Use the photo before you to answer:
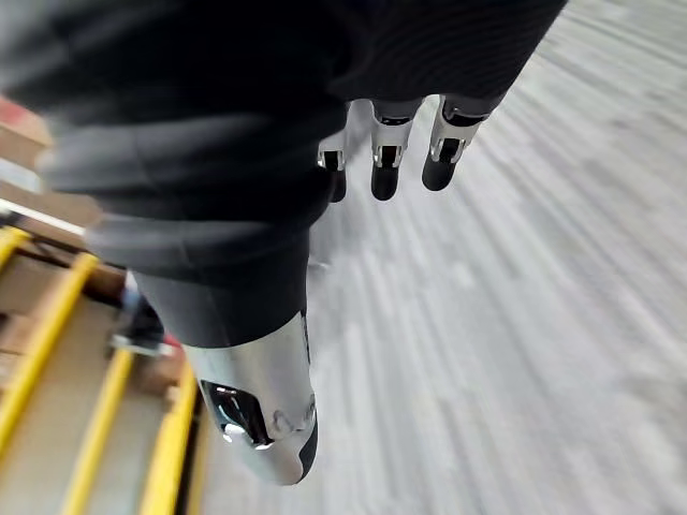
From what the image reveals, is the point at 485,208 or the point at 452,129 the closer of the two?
the point at 452,129

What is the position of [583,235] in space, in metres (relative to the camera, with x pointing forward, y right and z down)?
(0.657, 0.498, -0.068)

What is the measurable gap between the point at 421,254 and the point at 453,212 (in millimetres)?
156

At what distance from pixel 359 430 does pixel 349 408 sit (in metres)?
0.086

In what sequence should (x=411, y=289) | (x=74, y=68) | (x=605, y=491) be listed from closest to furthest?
(x=74, y=68) < (x=605, y=491) < (x=411, y=289)

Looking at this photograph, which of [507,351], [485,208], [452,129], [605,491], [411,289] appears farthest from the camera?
[411,289]

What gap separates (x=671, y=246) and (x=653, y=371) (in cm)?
21.0

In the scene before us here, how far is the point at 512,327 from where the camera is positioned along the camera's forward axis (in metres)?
0.709

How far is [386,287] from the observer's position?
111.4cm

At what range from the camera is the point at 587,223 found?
2.163ft

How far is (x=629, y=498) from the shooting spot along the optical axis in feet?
1.539

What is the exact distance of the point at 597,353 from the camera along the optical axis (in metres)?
0.568

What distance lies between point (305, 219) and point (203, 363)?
0.124 feet

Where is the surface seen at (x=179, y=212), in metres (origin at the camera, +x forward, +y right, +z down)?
(0.049, -0.023, -0.008)

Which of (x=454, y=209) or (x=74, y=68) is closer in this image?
(x=74, y=68)

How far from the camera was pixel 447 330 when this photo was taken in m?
0.848

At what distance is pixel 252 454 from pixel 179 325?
4.1 cm

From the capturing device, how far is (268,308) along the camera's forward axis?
0.063 m

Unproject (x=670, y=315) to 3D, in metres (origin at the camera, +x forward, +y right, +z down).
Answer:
(0.505, 0.524, 0.073)

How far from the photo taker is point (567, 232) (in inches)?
27.02

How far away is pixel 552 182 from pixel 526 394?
0.473m

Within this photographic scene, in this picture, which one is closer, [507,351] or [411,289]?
[507,351]

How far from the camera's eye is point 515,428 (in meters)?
0.633
